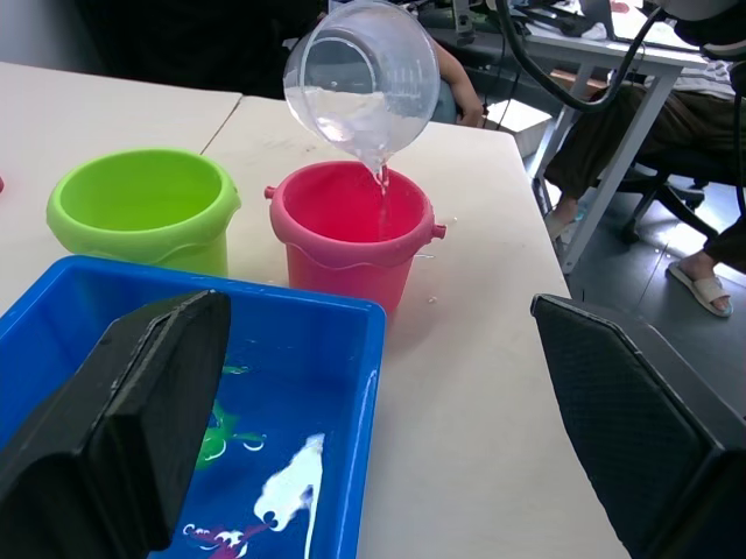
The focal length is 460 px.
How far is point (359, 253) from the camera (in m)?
0.29
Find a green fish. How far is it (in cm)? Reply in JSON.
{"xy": [216, 437], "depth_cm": 25.9}
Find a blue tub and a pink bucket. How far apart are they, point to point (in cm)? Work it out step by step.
Blue tub: at (291, 422), depth ≈ 27.2 cm
Pink bucket: at (345, 250), depth ≈ 28.8 cm
Difference across the image ≈ 10.8 cm
Depth difference = 28.8 - 27.2 = 1.6 cm
Distance = √(difference across the image² + depth difference²) = √(10.8² + 1.6²) = 10.9 cm
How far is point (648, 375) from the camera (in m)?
0.07
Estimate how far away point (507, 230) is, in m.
0.50
